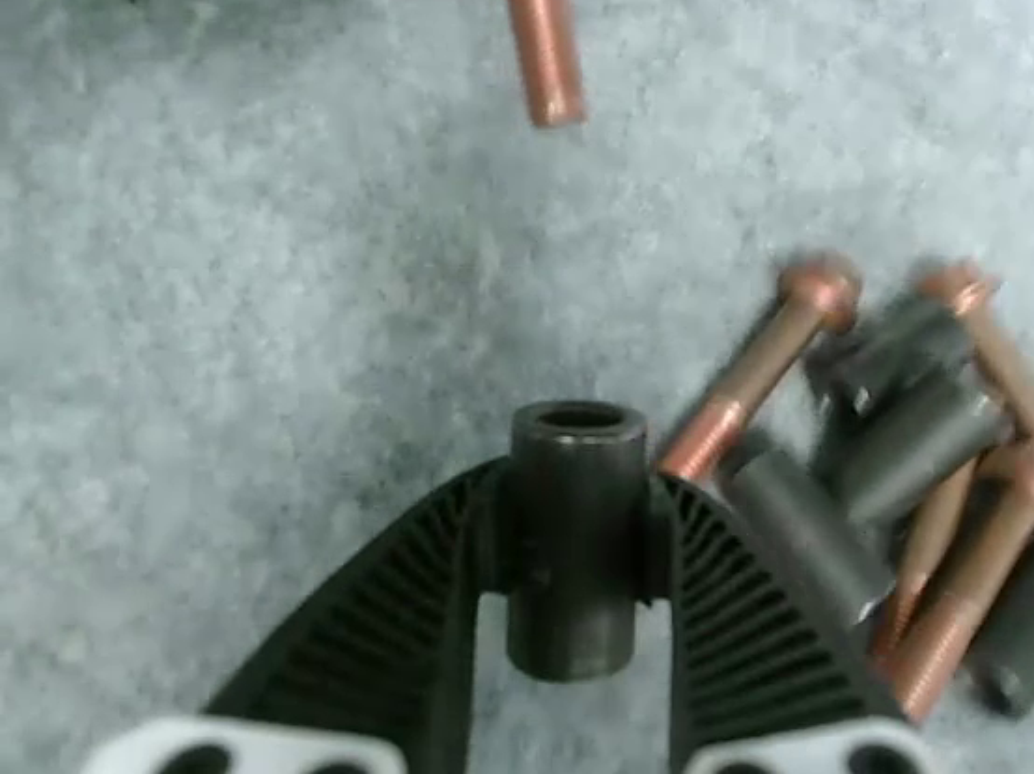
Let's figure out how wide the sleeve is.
22 millimetres
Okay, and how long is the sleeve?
38 millimetres
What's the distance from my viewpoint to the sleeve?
113 millimetres
